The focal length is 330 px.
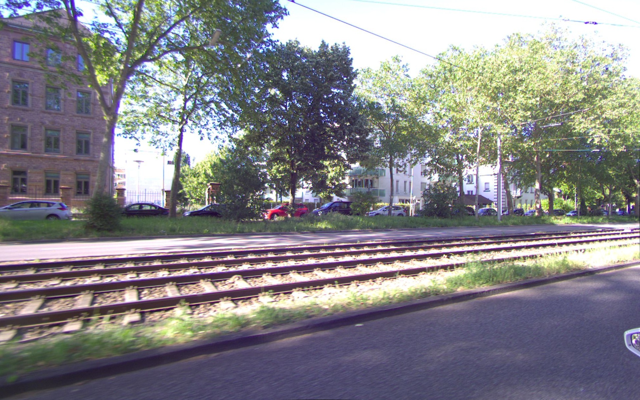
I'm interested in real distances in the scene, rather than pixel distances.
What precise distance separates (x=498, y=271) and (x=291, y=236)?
9.76m

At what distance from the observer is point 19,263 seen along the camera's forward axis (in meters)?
7.46

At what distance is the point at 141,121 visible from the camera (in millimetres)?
19846

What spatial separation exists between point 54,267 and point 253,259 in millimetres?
4506

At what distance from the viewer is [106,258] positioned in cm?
828

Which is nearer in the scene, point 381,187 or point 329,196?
point 329,196

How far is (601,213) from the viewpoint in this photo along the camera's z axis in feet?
155

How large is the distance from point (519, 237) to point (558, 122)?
1282 inches

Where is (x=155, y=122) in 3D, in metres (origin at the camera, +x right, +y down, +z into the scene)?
(-10.91, -5.04, 21.40)

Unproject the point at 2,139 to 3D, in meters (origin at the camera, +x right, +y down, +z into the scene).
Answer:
(-28.03, -5.30, 28.79)

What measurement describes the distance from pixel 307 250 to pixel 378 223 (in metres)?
14.4

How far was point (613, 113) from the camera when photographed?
30.4 m

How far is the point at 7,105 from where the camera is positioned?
28954 mm

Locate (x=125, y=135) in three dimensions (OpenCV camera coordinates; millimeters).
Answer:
(-12463, -4072, 20779)

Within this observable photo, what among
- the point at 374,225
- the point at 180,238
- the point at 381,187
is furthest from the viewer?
the point at 381,187

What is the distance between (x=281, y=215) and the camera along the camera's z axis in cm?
2600

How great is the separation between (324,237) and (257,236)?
9.89ft

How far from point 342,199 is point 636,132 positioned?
39.6m

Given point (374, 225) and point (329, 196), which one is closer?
point (374, 225)

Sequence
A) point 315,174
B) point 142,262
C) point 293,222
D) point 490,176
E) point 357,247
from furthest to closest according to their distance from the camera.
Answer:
point 490,176 → point 315,174 → point 293,222 → point 357,247 → point 142,262

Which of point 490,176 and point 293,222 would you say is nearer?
point 293,222

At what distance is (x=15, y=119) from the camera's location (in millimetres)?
29177

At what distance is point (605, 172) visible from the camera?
46024 mm
